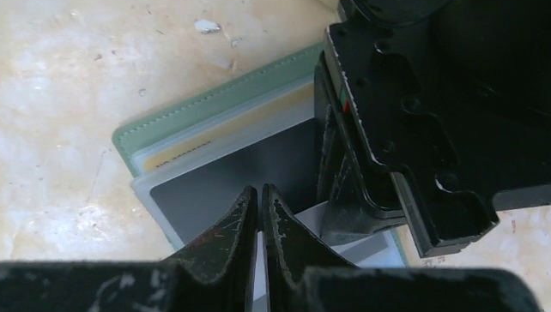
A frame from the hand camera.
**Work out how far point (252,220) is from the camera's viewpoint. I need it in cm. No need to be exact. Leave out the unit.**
11

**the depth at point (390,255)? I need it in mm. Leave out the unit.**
190

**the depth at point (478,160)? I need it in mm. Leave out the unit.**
76

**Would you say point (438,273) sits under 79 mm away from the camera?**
yes

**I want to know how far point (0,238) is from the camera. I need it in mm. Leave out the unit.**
161

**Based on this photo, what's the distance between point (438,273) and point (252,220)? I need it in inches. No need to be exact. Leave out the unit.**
3

